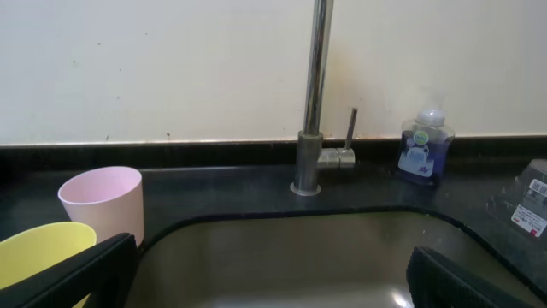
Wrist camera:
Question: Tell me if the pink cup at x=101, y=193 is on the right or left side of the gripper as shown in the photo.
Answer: Left.

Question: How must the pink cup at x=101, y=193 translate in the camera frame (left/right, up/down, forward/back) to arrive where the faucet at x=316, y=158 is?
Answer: Right by 26.1 cm / up by 4.0 cm / forward by 8.7 cm.

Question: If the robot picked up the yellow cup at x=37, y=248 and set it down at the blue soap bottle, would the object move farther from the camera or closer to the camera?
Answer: Farther.

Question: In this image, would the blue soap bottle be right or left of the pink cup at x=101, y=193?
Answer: Right.

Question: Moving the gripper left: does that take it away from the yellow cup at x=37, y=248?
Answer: No.

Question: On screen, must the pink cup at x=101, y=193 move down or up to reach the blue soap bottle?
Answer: Up.

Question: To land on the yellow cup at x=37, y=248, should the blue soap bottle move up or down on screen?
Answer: Down.

